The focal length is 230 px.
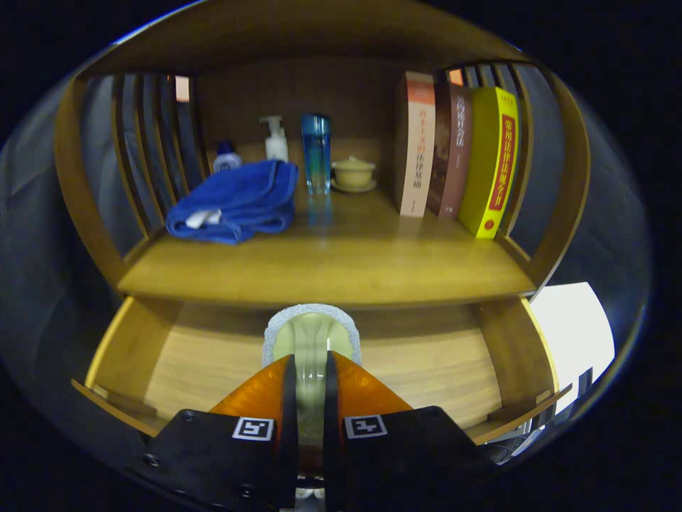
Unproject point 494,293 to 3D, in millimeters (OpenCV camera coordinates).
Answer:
(193, 49, 238)

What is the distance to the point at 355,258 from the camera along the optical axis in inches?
11.45

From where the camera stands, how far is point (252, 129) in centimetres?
44.8

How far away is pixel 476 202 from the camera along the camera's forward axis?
340 millimetres

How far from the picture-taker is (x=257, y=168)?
354mm

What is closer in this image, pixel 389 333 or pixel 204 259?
pixel 204 259

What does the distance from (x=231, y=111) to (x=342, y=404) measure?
62.9 cm

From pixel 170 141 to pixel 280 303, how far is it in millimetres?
435

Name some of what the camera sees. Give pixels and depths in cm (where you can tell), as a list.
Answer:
- blue towel (234, 202): 30.7 cm
- lidded cup (352, 173): 45.0 cm
- blue glass (315, 153)
- sponge (312, 329)
- drawer (202, 362): 27.6 cm

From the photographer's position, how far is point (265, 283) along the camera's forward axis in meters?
0.246

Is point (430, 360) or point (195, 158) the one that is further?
point (195, 158)

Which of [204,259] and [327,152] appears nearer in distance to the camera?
[204,259]

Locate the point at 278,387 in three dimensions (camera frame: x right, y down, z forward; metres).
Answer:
(-0.028, 0.074, 0.093)

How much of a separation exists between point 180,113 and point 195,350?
0.568 meters

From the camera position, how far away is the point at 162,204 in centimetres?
32.9

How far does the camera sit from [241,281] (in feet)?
0.813

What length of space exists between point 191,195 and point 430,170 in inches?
15.95

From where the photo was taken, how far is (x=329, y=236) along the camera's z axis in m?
0.336
